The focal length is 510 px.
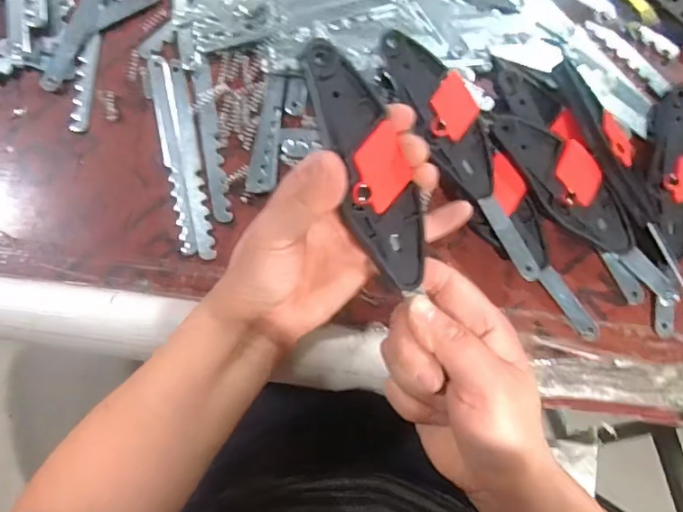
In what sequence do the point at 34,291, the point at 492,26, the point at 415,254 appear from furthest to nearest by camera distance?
the point at 492,26, the point at 34,291, the point at 415,254

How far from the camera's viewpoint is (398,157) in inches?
10.21

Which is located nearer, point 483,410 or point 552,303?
point 483,410

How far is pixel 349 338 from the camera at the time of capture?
355mm

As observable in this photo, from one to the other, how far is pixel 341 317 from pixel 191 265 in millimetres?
113

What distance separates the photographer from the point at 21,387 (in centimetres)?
101.8

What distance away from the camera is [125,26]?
0.378m

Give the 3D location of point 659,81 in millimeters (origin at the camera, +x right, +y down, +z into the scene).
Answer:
(231, -126, 396)

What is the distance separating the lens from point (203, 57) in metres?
0.379

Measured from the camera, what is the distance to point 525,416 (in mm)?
250

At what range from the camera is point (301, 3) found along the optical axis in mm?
380

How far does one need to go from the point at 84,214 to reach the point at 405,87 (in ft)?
0.800

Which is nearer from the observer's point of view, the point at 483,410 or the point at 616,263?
the point at 483,410

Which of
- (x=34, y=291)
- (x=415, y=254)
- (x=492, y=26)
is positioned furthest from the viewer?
(x=492, y=26)

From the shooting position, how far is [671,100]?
384 millimetres

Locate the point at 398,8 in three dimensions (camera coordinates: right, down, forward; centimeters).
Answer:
(4.0, -17.6, 38.0)

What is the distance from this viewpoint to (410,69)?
13.80 inches

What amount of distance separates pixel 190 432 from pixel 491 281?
0.228m

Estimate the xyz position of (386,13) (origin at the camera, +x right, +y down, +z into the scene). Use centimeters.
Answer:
(3.1, -17.2, 37.9)

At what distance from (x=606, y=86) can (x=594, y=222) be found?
0.107 m

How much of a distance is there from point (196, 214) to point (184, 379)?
0.129 metres

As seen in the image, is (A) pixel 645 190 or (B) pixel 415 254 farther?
(A) pixel 645 190

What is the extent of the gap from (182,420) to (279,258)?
0.364ft
